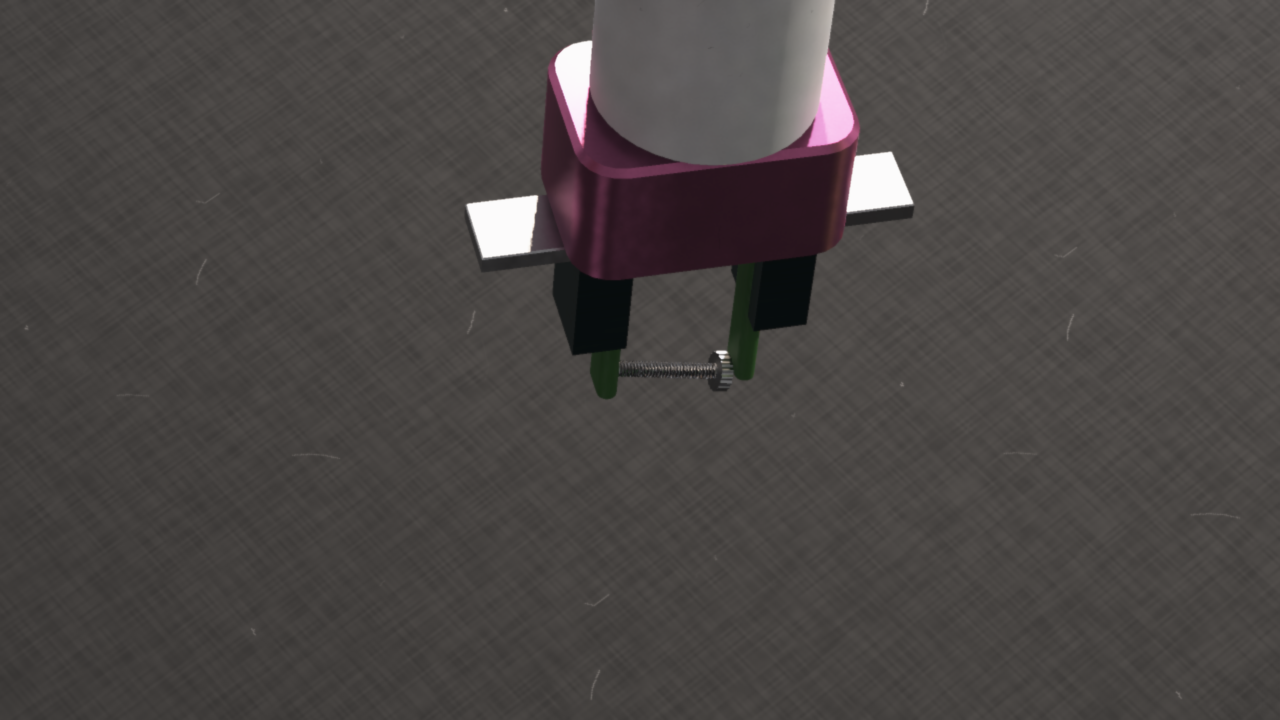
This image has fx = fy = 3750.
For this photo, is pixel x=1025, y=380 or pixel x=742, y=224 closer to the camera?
pixel x=742, y=224
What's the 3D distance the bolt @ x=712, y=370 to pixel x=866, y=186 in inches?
3.1 in
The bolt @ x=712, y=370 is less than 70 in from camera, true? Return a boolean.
true
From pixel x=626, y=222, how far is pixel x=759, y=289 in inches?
2.7 in
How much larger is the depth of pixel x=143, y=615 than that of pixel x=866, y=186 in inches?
15.8 in
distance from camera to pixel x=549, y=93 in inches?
40.7 in
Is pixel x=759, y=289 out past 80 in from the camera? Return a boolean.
false
